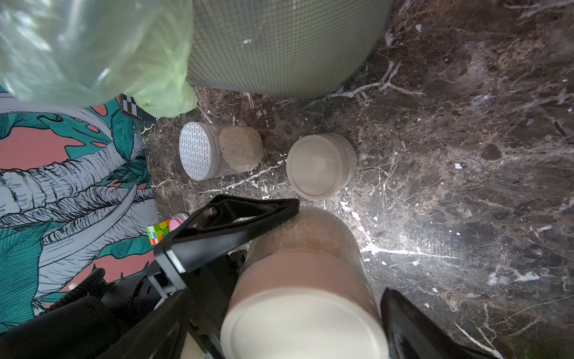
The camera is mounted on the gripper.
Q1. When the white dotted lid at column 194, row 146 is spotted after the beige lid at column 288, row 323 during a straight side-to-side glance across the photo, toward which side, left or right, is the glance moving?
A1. Left.

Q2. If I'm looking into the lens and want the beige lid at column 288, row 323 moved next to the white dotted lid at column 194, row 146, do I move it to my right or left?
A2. Right.

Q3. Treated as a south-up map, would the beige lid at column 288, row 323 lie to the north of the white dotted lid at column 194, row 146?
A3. Yes.

